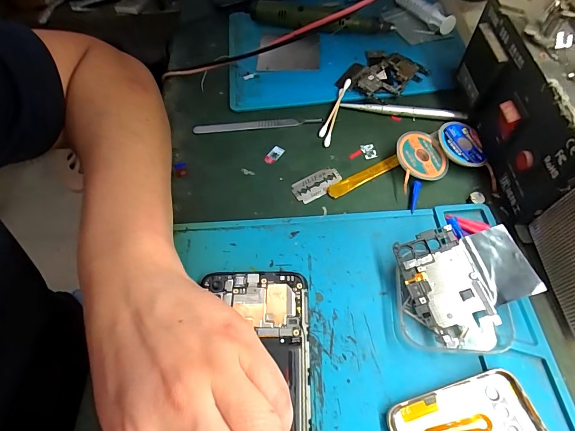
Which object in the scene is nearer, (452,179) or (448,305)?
(448,305)

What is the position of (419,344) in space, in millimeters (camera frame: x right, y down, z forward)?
(82, 80, 208)

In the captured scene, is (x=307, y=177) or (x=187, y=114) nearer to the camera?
(x=307, y=177)

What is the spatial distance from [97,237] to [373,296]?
0.571ft

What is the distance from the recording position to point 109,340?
0.533 ft

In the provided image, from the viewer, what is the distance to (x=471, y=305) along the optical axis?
0.664 feet

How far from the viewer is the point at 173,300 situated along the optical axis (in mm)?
173

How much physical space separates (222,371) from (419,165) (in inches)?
8.29

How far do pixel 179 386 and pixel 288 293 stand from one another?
0.097 meters

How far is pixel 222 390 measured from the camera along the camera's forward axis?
145 mm

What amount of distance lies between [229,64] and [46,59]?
0.149 meters

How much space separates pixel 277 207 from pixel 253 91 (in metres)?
0.133

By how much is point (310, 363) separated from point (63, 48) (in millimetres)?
307

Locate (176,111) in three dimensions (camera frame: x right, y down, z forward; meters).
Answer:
(-0.107, -0.100, 0.323)

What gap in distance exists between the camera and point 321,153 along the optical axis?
0.296m

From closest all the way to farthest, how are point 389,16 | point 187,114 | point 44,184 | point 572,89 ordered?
1. point 572,89
2. point 187,114
3. point 389,16
4. point 44,184

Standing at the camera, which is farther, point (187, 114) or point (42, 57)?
point (187, 114)

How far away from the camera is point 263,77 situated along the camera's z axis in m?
0.345

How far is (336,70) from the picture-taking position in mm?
343

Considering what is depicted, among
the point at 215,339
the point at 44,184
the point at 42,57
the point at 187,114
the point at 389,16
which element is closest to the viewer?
the point at 215,339

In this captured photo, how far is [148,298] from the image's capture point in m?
0.171

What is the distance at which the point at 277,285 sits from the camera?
226mm

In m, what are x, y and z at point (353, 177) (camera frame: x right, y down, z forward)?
(0.054, -0.031, 0.276)
